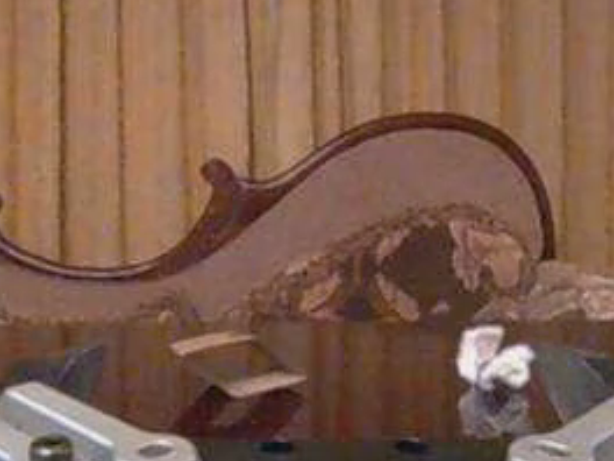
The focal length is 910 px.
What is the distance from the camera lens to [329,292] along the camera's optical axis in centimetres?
195.1

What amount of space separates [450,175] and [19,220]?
1319 millimetres

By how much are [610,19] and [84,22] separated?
1.59m

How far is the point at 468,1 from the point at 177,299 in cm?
131.4

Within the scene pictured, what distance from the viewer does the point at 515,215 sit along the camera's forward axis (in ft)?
7.18

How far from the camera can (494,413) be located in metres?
0.71

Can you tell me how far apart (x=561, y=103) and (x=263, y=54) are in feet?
2.99

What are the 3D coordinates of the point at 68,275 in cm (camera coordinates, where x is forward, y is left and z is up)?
(219.3, 57.5, -10.7)

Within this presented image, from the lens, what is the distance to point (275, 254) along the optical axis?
2170 mm

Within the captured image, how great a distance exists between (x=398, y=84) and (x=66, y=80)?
3.283ft

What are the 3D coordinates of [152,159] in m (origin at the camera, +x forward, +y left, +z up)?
(2.723, 0.466, 0.216)

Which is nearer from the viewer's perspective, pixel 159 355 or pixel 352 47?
pixel 159 355

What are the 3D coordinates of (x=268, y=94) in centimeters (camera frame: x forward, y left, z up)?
(271.9, 11.6, 41.3)

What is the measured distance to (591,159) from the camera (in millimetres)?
2778

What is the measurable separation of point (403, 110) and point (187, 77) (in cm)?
65.8

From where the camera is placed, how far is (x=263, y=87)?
271.6cm

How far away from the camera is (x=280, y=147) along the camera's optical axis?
8.927 feet

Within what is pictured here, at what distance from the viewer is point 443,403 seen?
734mm

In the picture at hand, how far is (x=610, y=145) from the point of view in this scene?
2775 mm
